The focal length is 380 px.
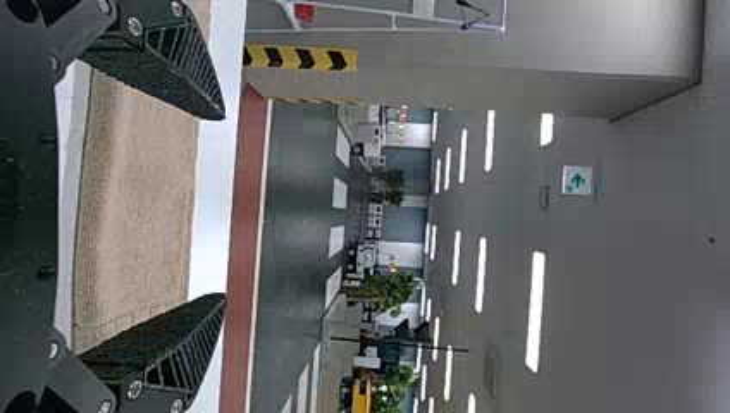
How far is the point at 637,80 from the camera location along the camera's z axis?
207.7 cm

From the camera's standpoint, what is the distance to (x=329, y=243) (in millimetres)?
6555

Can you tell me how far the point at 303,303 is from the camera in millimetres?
4799

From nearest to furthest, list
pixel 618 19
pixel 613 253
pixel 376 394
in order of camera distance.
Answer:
pixel 618 19
pixel 613 253
pixel 376 394

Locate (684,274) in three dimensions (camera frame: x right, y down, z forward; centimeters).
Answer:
(174.5, 38.7, 205.9)

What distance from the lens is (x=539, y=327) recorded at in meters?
3.896

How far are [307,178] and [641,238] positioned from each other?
3.396 meters

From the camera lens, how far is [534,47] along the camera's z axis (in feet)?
6.831

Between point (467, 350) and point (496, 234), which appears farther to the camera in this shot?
point (467, 350)

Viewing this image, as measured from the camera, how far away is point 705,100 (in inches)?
78.35

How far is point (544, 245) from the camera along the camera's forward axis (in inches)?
154.92

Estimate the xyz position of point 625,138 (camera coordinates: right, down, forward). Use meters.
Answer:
(1.826, -0.476, 2.652)

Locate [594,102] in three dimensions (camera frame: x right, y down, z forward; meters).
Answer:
(1.504, -0.688, 2.488)

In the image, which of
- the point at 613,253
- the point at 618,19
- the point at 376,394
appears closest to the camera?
the point at 618,19

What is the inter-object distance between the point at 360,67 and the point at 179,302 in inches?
77.90

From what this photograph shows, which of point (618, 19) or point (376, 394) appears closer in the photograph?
point (618, 19)

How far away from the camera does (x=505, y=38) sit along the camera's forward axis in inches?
82.50

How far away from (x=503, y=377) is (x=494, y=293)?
1.177 m

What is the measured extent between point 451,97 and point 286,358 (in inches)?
128.16

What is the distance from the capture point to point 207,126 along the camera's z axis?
0.500 metres

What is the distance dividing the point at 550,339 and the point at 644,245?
65.75 inches

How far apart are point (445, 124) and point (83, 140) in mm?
8484

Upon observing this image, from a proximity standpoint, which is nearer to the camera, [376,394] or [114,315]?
[114,315]
